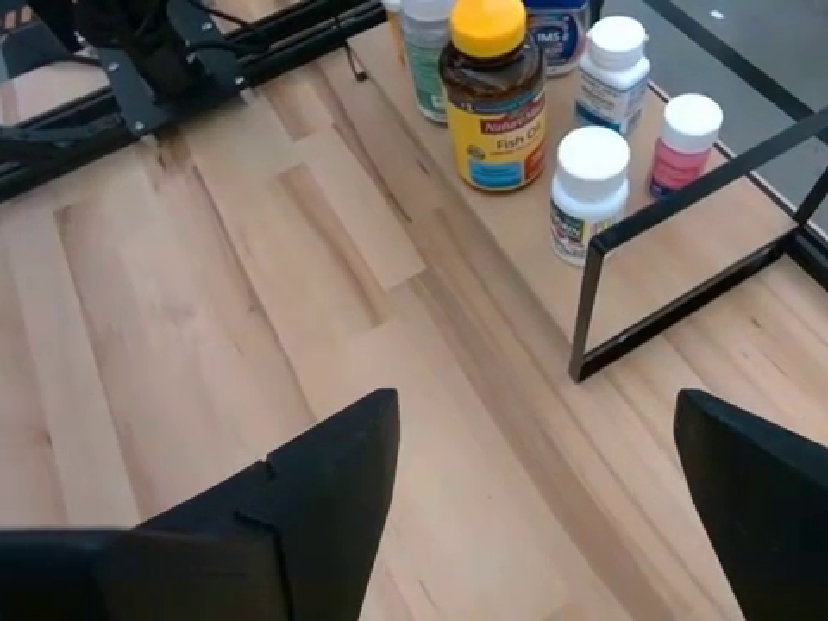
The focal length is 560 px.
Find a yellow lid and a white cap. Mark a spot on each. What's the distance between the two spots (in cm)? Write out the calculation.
Yellow lid: at (482, 43), depth ≈ 34.3 cm
White cap: at (692, 111), depth ≈ 37.3 cm
Offset in the image plane ≈ 14.3 cm
Depth offset = 37.3 − 34.3 = 3.0 cm
Distance = √(offset in the image plane² + depth offset²) = √(14.3² + 3.0²) = 14.6 cm
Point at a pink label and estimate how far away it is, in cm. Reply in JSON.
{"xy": [677, 166], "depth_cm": 39.3}
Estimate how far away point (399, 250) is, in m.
0.489
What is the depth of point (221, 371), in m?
0.447
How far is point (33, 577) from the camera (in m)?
0.035
